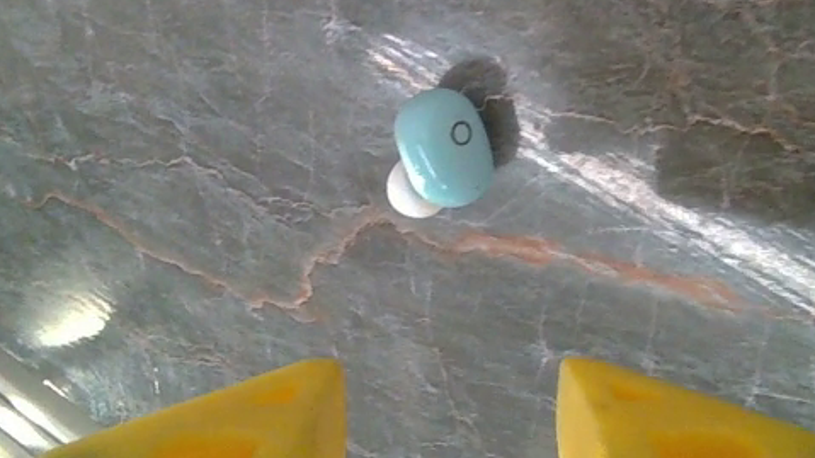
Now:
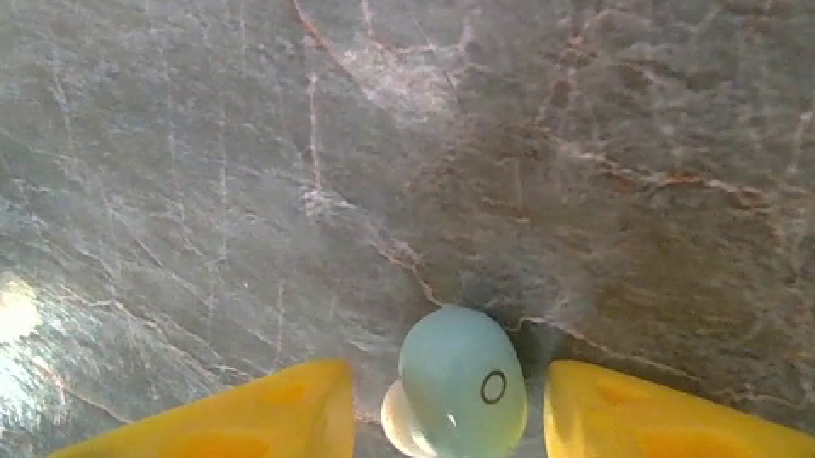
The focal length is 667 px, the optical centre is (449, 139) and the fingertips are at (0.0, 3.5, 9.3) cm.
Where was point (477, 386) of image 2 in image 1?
[448, 130]
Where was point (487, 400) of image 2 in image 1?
[457, 142]
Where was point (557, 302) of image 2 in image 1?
[508, 77]
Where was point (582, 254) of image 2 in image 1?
[522, 32]
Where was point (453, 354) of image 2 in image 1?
[432, 113]
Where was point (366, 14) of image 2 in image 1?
out of view
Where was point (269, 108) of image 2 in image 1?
out of view
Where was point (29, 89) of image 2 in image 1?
out of view
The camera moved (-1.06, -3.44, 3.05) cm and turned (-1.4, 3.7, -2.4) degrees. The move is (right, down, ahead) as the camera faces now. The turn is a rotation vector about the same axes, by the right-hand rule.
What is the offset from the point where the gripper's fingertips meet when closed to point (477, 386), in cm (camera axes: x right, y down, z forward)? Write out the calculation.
Match in image 1: (448, 130)
Lens distortion: small
With the camera's turn undone = (448, 130) rotated by (1.4, -3.7, 2.4) degrees = (406, 113)
Parallax in y = 113 - 386 = -273 px
Pixels from centre = 113 - 139 = -26 px
Depth = (focal length * move down - pixels from centre * move ahead) / parallax = (667 * (-3.44) - (-26) * 3.05) / (-273) = (-2294.48 - (-79.3)) / (-273) = -2215.18 / (-273) = 8.1 cm
Right of the camera = (x - centre x) * depth / focal length = (477 - 449) * 8.1 / 667 = 0.3 cm
Down from the camera = (y - centre y) * depth / focal length = (386 - 139) * 8.1 / 667 = 3.0 cm
Offset = (right, down, depth) - fingertips = (0.3, 3.0, 8.1) - (0.0, 3.5, 9.3) = (0.3, -0.5, -1.2) cm
Would closing now pinch that exact spot? yes
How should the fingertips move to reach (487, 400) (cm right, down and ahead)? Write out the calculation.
Match in image 1: (457, 142)
Lens distortion: small
With the camera's turn undone = (457, 142) rotated by (1.4, -3.7, 2.4) degrees = (414, 125)
Parallax in y = 125 - 400 = -275 px
Pixels from centre = 125 - 139 = -14 px
Depth = (focal length * move down - pixels from centre * move ahead) / parallax = (667 * (-3.44) - (-14) * 3.05) / (-275) = (-2294.48 - (-42.7)) / (-275) = -2251.78 / (-275) = 8.2 cm
Right of the camera = (x - centre x) * depth / focal length = (487 - 449) * 8.2 / 667 = 0.5 cm
Down from the camera = (y - centre y) * depth / focal length = (400 - 139) * 8.2 / 667 = 3.2 cm
Offset = (right, down, depth) - fingertips = (0.5, 3.2, 8.2) - (0.0, 3.5, 9.3) = (0.5, -0.3, -1.1) cm
Would closing now pinch that exact spot? yes
